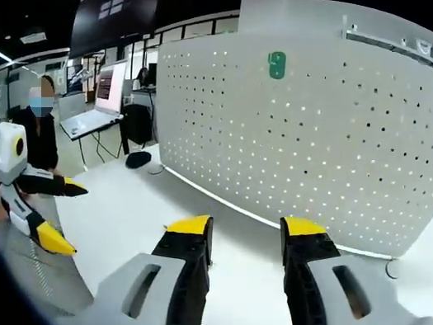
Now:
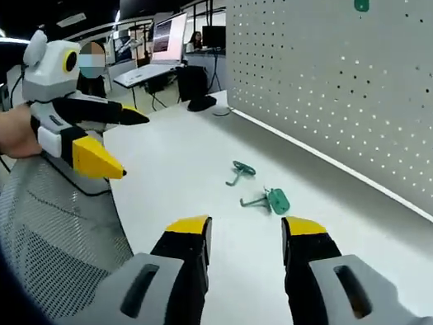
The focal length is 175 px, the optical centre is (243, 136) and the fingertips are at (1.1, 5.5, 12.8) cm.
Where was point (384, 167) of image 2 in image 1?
[321, 215]
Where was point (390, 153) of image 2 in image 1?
[326, 203]
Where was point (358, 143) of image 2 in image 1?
[291, 197]
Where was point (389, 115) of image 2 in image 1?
[319, 172]
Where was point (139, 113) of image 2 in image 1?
[79, 186]
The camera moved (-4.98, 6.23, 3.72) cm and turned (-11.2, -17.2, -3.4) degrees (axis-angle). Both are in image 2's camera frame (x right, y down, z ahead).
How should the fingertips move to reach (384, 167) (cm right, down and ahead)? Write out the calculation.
Same point in image 1: (321, 215)
Lens distortion: too large to triangulate
Estimated depth ≈ 23.4 cm
Right of the camera ≈ 25.2 cm
Down from the camera ≈ 5.7 cm
From the fingertips = (right, down, depth) - fingertips = (25.2, 5.7, 23.4) - (1.1, 5.5, 12.8) = (24.1, 0.2, 10.6) cm
Would closing now pinch that exact spot? no
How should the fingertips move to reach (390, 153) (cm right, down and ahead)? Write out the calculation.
Same point in image 1: (326, 203)
Lens distortion: too large to triangulate
Estimated depth ≈ 22.1 cm
Right of the camera ≈ 25.2 cm
Down from the camera ≈ 3.0 cm
From the fingertips = (right, down, depth) - fingertips = (25.2, 3.0, 22.1) - (1.1, 5.5, 12.8) = (24.1, -2.5, 9.3) cm
Would closing now pinch that exact spot? no
